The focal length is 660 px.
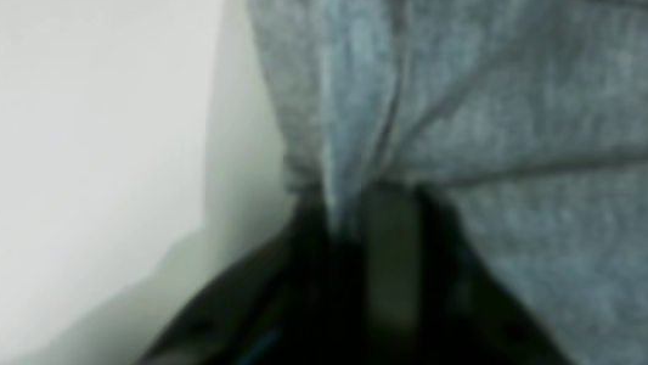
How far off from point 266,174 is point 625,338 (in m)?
0.081

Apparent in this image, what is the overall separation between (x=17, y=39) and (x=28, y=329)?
0.162 ft

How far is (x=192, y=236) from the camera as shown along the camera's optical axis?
0.402ft

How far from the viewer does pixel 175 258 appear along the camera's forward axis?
122 millimetres

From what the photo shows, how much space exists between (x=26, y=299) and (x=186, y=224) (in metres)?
0.030

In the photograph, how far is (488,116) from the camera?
0.405 ft

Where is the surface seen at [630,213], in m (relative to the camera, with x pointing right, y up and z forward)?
(0.063, -0.006, 0.131)

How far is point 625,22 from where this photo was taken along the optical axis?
128 millimetres

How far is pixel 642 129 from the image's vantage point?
130 mm

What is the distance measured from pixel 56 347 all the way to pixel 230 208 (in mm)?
39

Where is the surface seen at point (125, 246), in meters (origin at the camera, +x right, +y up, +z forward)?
(-0.035, -0.012, 0.121)

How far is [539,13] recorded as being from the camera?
12.5 cm

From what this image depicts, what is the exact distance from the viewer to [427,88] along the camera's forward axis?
120 mm

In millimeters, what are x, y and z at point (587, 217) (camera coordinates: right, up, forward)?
(53, -7, 130)

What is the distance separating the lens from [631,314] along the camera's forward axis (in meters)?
0.131

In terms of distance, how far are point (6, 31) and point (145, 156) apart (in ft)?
0.096

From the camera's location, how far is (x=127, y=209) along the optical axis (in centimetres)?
12.1

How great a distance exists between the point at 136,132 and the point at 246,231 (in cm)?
2.6
